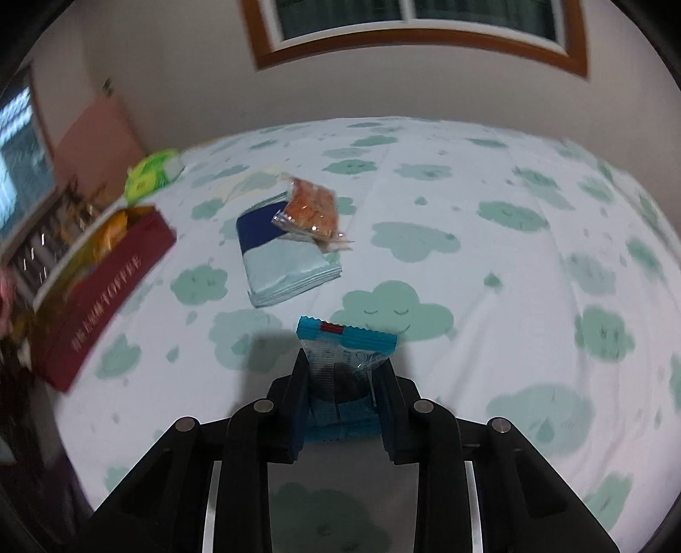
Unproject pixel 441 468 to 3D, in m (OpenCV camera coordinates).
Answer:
(0.025, 0.046, 0.052)

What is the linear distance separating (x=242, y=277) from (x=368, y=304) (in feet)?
0.337

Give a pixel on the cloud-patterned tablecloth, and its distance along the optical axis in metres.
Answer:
(510, 264), 0.160 metres

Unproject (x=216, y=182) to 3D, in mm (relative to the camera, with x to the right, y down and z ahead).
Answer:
(-202, -168, 362)

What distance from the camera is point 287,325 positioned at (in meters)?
0.159

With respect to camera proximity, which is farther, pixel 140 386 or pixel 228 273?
pixel 228 273

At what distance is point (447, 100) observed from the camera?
32.47 inches

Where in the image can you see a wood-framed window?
(408, 25)

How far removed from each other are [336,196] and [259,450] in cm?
23.6

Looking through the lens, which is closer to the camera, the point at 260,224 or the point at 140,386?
the point at 140,386

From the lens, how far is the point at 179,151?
1.580m

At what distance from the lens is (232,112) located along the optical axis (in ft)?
3.958

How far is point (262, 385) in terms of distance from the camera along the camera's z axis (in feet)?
0.439

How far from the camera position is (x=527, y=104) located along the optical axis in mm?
667

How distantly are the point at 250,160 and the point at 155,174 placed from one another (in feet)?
0.761

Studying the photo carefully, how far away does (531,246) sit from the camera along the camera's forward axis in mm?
168

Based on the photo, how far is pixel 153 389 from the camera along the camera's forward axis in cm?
13.8

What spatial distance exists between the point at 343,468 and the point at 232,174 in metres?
0.417

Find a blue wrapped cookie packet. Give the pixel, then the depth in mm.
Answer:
(347, 340), 111 mm

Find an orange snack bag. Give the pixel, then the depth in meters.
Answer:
[313, 210], 0.185 meters

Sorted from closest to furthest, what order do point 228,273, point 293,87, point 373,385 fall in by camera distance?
point 373,385
point 228,273
point 293,87
